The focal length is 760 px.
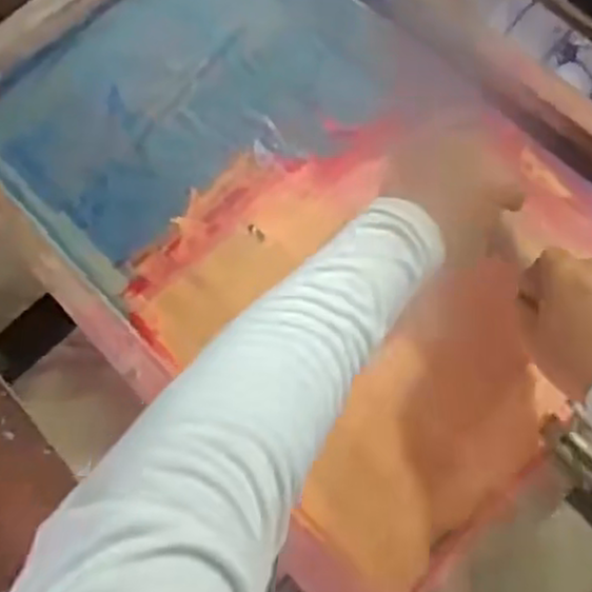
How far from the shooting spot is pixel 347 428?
61.4 centimetres

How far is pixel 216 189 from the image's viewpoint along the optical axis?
2.317 ft

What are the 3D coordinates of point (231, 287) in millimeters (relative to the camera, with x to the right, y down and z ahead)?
(-55, -10, 668)

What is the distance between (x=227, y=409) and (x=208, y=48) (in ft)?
1.54

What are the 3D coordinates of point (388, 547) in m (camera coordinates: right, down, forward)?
(0.071, 0.188, 0.587)

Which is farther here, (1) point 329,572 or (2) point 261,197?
(2) point 261,197

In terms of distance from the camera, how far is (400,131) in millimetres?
691

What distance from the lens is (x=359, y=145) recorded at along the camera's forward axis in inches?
27.26

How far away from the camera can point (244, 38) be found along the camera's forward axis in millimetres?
738

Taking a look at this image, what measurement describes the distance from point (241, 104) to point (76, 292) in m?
0.23

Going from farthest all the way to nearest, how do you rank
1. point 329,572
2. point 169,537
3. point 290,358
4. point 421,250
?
point 329,572 → point 421,250 → point 290,358 → point 169,537

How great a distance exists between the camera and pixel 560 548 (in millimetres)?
1452

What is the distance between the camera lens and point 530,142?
0.68 meters

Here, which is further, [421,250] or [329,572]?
[329,572]

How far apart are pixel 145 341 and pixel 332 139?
0.25m

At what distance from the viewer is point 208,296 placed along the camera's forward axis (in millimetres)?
668

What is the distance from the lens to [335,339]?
0.44m

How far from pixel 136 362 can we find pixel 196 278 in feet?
0.30

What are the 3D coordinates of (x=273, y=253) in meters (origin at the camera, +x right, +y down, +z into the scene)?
(-0.019, -0.039, 0.673)

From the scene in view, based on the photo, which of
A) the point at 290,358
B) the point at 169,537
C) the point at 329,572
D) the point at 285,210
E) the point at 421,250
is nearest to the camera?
the point at 169,537

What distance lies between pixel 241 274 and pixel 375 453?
191 mm

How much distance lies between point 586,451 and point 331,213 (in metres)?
0.29

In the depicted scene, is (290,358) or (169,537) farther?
(290,358)
